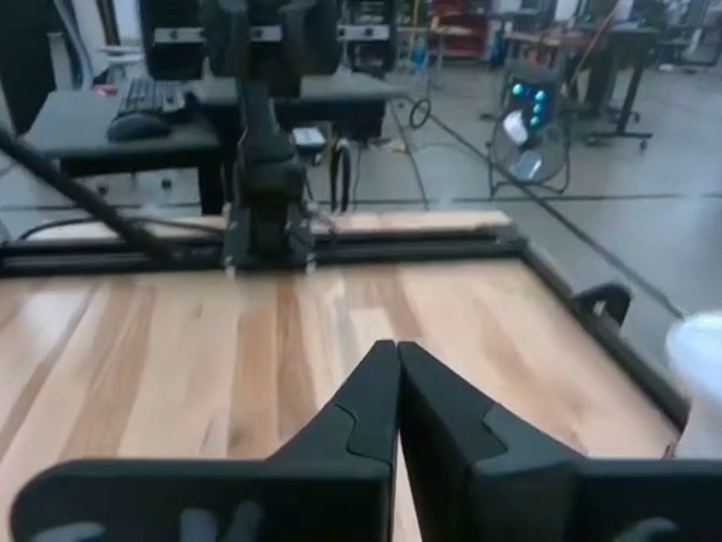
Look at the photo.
For this image, determine the depth of pixel [71, 71]. I need it in m. -> ~3.88 m
Which is farther away in this picture, pixel [324, 226] or pixel [533, 131]? -> pixel [533, 131]
Camera distance of pixel [650, 173]? I need it in m. -> ~3.74 m
What's the z-distance of pixel [627, 273] from the camera? I need it in m. -> ~2.45 m
What's the depth of pixel [554, 33] in this frame? I need it in m. -> ~4.25 m
